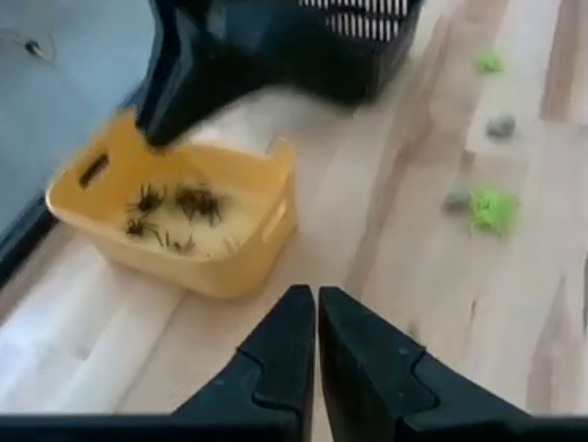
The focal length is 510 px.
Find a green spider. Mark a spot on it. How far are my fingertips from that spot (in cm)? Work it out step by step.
Where the fingertips would meet: at (316, 308), depth ~ 11.0 cm
Green spider: at (494, 204), depth ~ 32.4 cm
Forward = object depth - fingertip depth = 32.4 - 11.0 = 21.4 cm
Right of the fingertips ~ 13.3 cm
Down from the fingertips ~ -2.9 cm
Total distance = sqrt(forward**2 + right**2 + down**2) = sqrt(21.4**2 + 13.3**2 + (-2.9)**2) = 25.4 cm
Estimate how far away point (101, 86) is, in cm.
214.9
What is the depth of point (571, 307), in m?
0.275
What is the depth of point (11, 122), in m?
2.115
